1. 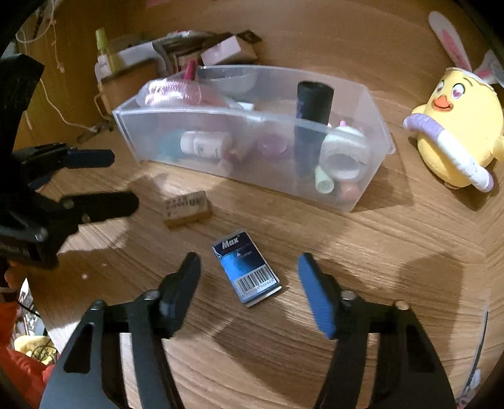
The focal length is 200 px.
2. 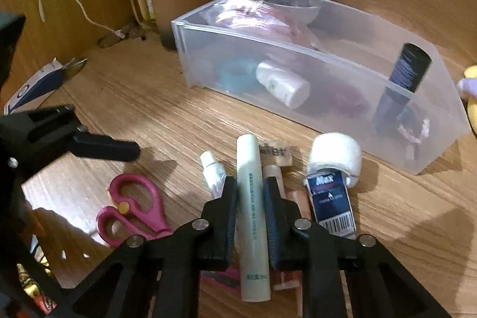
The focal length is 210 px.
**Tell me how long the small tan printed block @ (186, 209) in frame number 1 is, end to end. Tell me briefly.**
4.1 cm.

